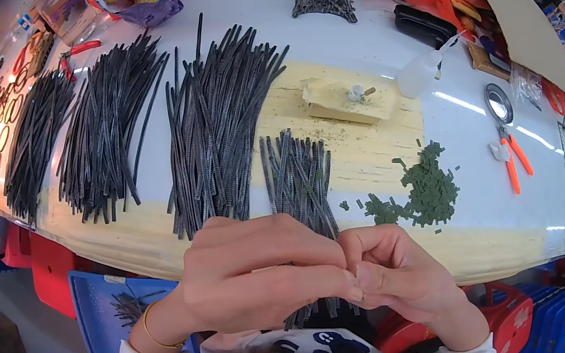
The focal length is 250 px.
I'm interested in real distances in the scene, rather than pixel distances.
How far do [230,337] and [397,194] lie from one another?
1.142ft

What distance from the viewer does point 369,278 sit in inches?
4.87

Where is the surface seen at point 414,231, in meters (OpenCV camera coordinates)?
(0.151, 0.063, 0.250)

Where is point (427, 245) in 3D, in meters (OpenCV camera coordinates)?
(0.169, 0.081, 0.245)

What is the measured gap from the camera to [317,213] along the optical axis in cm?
23.7

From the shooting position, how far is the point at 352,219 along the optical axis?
0.820 ft

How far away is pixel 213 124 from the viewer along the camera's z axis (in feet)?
0.801

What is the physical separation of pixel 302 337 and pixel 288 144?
258 mm

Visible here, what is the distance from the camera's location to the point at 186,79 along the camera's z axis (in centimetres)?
27.1

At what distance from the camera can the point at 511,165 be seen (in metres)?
0.264

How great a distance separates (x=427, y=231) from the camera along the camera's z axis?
9.82 inches

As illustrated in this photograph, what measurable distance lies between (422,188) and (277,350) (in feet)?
0.869

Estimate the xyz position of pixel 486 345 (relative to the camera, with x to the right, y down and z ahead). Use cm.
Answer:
(25.7, 21.8, 17.4)

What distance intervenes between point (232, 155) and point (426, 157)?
0.747 ft

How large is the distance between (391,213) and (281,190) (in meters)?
0.125

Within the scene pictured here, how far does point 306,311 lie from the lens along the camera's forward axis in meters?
0.223

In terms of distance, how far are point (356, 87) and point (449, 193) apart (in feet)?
0.586

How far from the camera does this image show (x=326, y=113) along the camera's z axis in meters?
0.269
